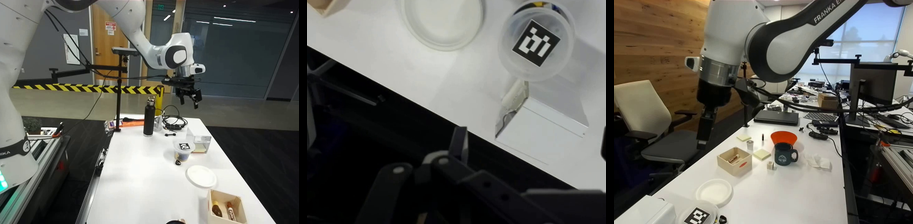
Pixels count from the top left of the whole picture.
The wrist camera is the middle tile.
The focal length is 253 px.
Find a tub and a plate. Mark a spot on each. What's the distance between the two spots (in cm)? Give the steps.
Tub: pixel (521, 64), depth ≈ 42.3 cm
Plate: pixel (442, 11), depth ≈ 46.0 cm
Difference across the image ≈ 17.3 cm
Depth difference = 46.0 - 42.3 = 3.7 cm
Total distance = √(difference across the image² + depth difference²) = √(17.3² + 3.7²) = 17.7 cm
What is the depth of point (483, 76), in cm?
53.8
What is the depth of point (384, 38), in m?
0.513
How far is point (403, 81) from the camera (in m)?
0.570
